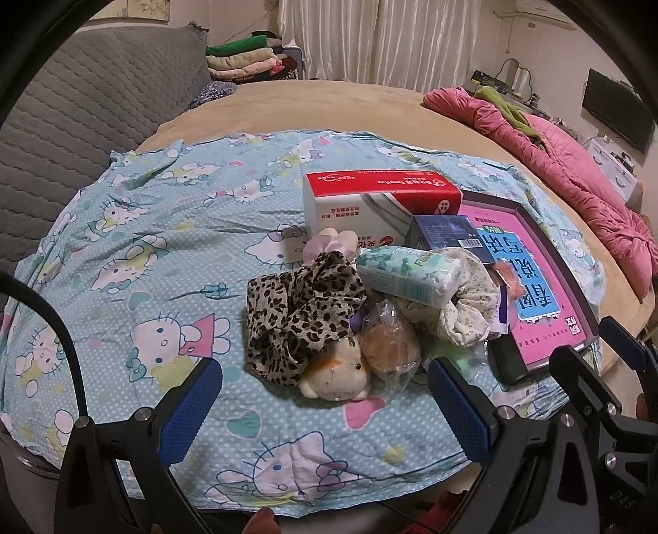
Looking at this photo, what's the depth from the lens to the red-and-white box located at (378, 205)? 24.5cm
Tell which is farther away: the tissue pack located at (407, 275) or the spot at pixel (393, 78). the spot at pixel (393, 78)
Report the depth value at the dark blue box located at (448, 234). 23.6cm
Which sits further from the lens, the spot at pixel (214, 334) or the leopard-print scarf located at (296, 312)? the spot at pixel (214, 334)
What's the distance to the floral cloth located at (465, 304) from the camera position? 19.2cm
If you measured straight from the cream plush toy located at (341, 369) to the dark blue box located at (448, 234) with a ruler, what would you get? 17.4cm
